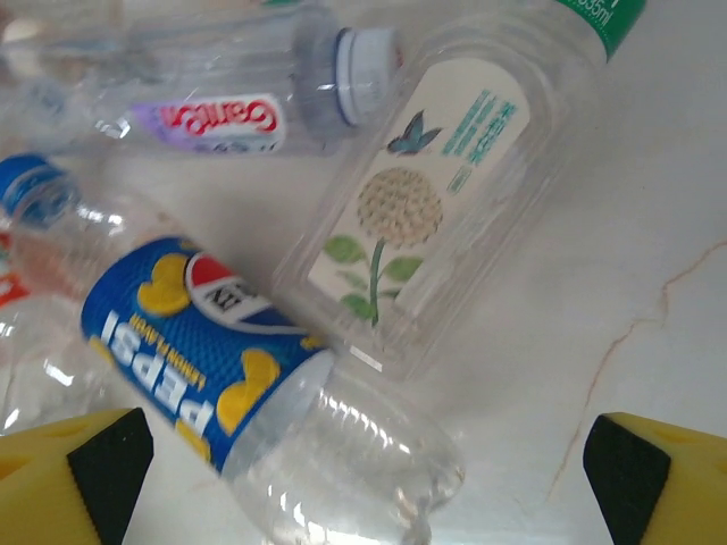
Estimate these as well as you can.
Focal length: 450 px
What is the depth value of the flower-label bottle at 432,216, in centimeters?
12.0 cm
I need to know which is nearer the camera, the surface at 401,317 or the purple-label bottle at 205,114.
the surface at 401,317
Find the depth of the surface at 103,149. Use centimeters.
21.2 cm
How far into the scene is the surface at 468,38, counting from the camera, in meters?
0.122 m
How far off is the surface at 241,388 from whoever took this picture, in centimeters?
13.9 cm
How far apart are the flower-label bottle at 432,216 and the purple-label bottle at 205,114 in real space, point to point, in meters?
0.093 m
